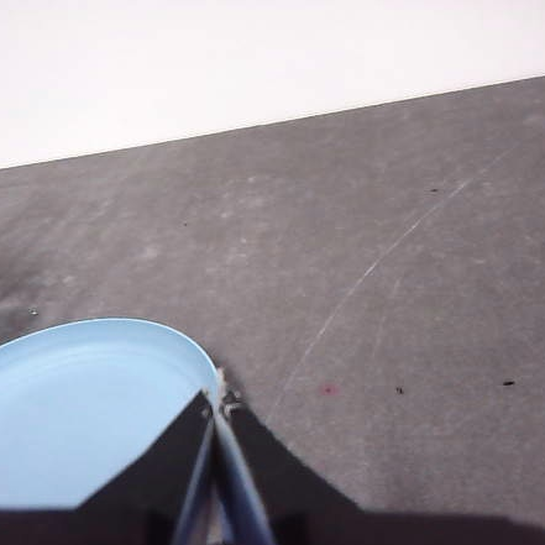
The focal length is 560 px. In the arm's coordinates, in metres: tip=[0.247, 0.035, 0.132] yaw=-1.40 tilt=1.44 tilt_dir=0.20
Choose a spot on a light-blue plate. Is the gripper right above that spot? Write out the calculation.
Light-blue plate: pixel (31, 425)
Spot straight below the gripper: below the image
Error right in the image ≈ -0.131 m
Error up in the image ≈ 0.145 m
Image right, in the arm's axes = (cos(yaw), sin(yaw)) = (cos(-1.40), sin(-1.40)) = (0.170, -0.985)
Image up, in the arm's axes = (-sin(yaw), cos(yaw)) = (0.985, 0.170)
Move = error right × image right + error up × image up = -0.131 × (0.170, -0.985) + 0.145 × (0.985, 0.170) = (0.121, 0.154) m
Goal = tip + move = (0.247, 0.035) + (0.121, 0.154) = (0.368, 0.189) m
Length of the move = √(0.121² + 0.154²) = 0.196 m
Lined up (within 0.02 m)? 0.196 ≥ 0.02, so no
